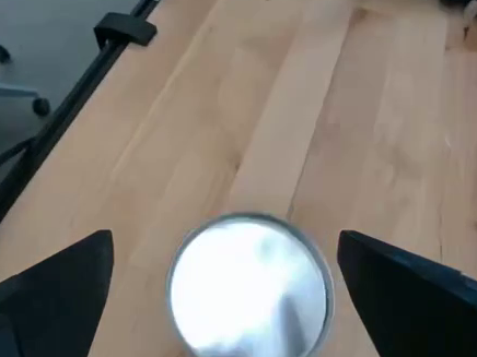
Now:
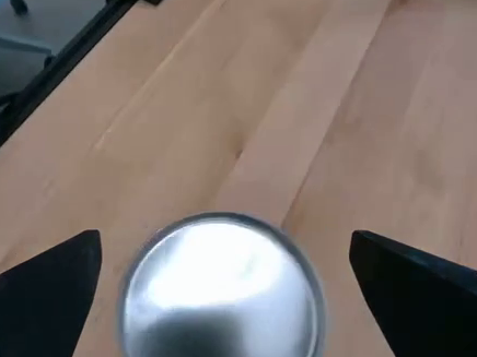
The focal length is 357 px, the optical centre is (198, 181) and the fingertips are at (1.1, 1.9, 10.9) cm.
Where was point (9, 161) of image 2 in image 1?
[34, 198]
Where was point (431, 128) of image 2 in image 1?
[401, 125]
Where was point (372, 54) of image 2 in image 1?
[341, 65]
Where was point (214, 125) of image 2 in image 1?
[213, 145]
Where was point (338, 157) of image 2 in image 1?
[324, 158]
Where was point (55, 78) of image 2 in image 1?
[64, 121]
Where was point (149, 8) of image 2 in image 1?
[139, 49]
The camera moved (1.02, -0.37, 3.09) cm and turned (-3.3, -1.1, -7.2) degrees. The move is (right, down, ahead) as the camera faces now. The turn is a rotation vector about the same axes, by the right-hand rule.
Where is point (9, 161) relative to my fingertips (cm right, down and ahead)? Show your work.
Same point in image 1: (34, 198)
Lens distortion: small
With the camera's turn undone = (34, 198) rotated by (3.3, 1.1, 7.2) degrees = (43, 157)
Parallax in x = 43 - 9 = 34 px
Pixels from centre = 43 - 198 = -155 px
Depth = (focal length * move right - pixels from centre * move ahead) / parallax = (357 * 1.02 - (-155) * 3.09) / 34 = (364.14 - (-478.95)) / 34 = 843.09 / 34 = 24.8 cm
Right of the camera = (x - centre x) * depth / focal length = (9 - 198) * 24.8 / 357 = -13.1 cm
Down from the camera = (y - centre y) * depth / focal length = (161 - 181) * 24.8 / 357 = -1.4 cm
Offset = (right, down, depth) - fingertips = (-13.1, -1.4, 24.8) - (1.1, 1.9, 10.9) = (-14.2, -3.3, 13.9) cm
Would the fingertips close on that exact spot? no
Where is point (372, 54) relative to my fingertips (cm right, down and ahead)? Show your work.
Same point in image 1: (341, 65)
Lens distortion: small
With the camera's turn undone = (341, 65) rotated by (3.3, 1.1, 7.2) degrees = (367, 61)
Parallax in y = 61 - 54 = 7 px, too small to triangulate
Estimated depth ≈ 28.6 cm
Right of the camera ≈ 14.1 cm
Down from the camera ≈ -10.4 cm
Offset = (right, down, depth) - fingertips = (14.1, -10.4, 28.6) - (1.1, 1.9, 10.9) = (13.0, -12.3, 17.7) cm
Would the fingertips close on that exact spot? no
